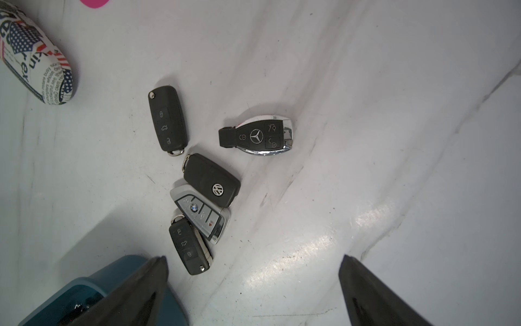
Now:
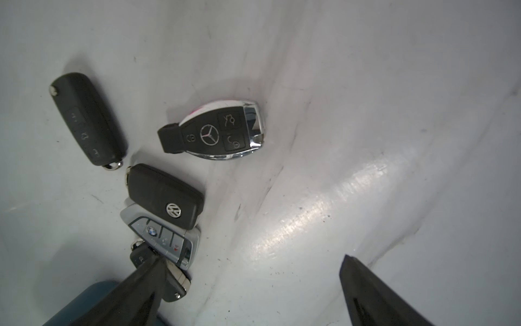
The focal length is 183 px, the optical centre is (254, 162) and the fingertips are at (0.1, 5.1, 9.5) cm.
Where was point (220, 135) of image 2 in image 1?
[264, 137]
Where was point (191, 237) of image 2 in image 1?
[225, 215]
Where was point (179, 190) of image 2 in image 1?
[224, 175]
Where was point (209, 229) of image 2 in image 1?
[237, 213]
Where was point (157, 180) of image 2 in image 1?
[210, 165]
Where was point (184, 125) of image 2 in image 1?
[240, 128]
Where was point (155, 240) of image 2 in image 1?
[194, 215]
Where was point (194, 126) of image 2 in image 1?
[247, 129]
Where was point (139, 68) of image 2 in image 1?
[211, 88]
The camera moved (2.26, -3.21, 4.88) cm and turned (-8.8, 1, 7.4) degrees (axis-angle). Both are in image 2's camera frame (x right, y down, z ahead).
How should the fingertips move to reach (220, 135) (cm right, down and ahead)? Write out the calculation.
In image 1: (264, 137)
Lens distortion: small
With the camera's turn undone = (264, 137) rotated by (8.8, -1, -7.4) degrees = (256, 107)
Shift in x = 256 - 220 = 36 px
Pixels from centre = 256 - 254 = 2 px
Depth = (focal length * move right - pixels from centre * move ahead) / shift = (183 * 2.26 - 2 * 4.88) / 36 = (413.58 - 9.76) / 36 = 403.82 / 36 = 11.2 cm
Right of the camera: about -2.1 cm
Down from the camera: about -1.5 cm
From the fingertips = (right, down, depth) - fingertips = (-2.1, -1.5, 11.2) - (0.1, 5.1, 9.5) = (-2.2, -6.6, 1.7) cm
Between the fingers? no
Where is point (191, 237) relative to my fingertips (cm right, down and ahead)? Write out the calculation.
In image 1: (225, 215)
Lens distortion: small
With the camera's turn undone = (225, 215) rotated by (8.8, -1, -7.4) degrees = (228, 189)
Shift in y = 189 - 237 = -48 px
Pixels from centre = 189 - 162 = 27 px
Depth = (focal length * move down - pixels from centre * move ahead) / shift = (183 * (-3.21) - 27 * 4.88) / (-48) = (-587.43 - 131.76) / (-48) = -719.19 / (-48) = 15.0 cm
Right of the camera: about -5.2 cm
Down from the camera: about 5.7 cm
From the fingertips = (right, down, depth) - fingertips = (-5.2, 5.7, 15.0) - (0.1, 5.1, 9.5) = (-5.3, 0.6, 5.5) cm
Between the fingers? no
